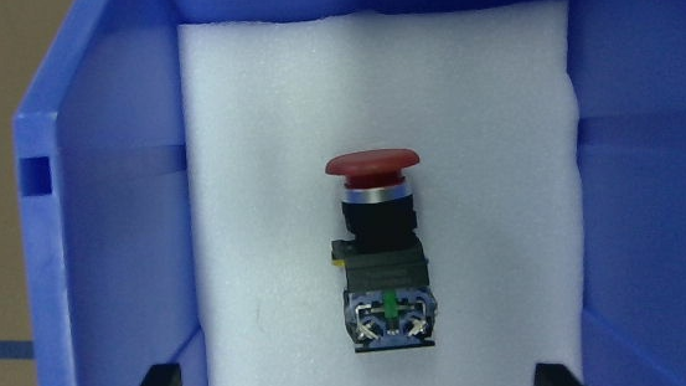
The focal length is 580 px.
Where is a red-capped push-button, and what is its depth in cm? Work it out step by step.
Pixel: (369, 169)
Opposite edges: (330, 173), (414, 164)
Size in the image = sqrt((414 - 330)^2 + (173 - 164)^2) = 84 px
Physical size: about 3.3 cm
Depth = focal length * physical size / size in the image = 580 * 3.3 / 84 = 22.8 cm
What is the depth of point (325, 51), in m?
0.252
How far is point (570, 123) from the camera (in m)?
0.246
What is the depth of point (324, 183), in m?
0.256
